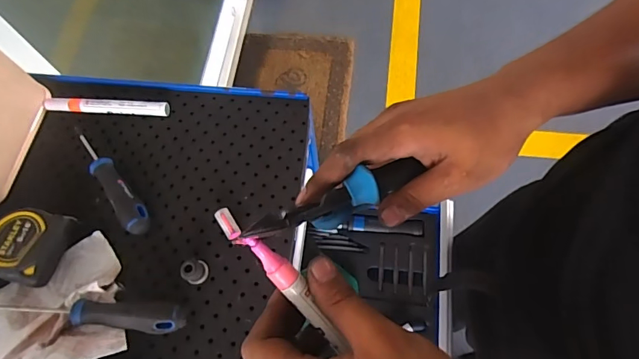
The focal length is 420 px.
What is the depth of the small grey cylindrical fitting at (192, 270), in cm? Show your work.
Edge pixels: (179, 271), (209, 271)
True size across the line of sight ≈ 2.8 cm
Size in pixels = 209 - 179 = 30 px
Depth = focal length * true size / size in pixels = 420 * 2.8 / 30 = 39.2 cm
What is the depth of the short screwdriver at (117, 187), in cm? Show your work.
Edge pixels: (77, 127), (142, 234)
True size across the line of sight ≈ 13.3 cm
Size in pixels = sqrt((142 - 77)^2 + (234 - 127)^2) = 125 px
Depth = focal length * true size / size in pixels = 420 * 13.3 / 125 = 44.7 cm
